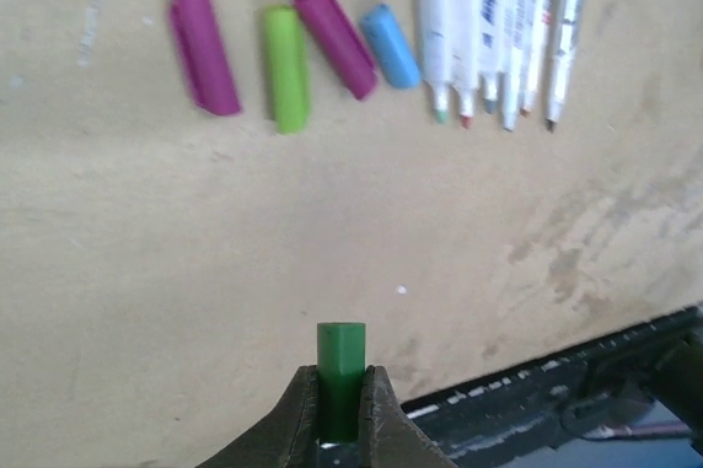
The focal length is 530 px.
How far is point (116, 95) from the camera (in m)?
0.172
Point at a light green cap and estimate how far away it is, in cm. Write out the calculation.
Pixel: (284, 69)
Edge pixels: (267, 71), (307, 67)
Size in the image = sqrt((307 - 267)^2 + (71 - 67)^2) = 40 px
Actual size: about 1.4 cm
Distance = focal length * actual size / size in the image = 530 * 1.4 / 40 = 18.6 cm
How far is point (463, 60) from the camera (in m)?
0.213
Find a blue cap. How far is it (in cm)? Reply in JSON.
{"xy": [390, 47], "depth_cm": 19.4}
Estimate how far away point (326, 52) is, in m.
0.188
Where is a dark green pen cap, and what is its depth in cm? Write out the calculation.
Pixel: (341, 351)
Edge pixels: (341, 322), (341, 442)
Size in the image = 442 - 322 = 120 px
Actual size: about 2.9 cm
Distance = focal length * actual size / size in the image = 530 * 2.9 / 120 = 12.8 cm
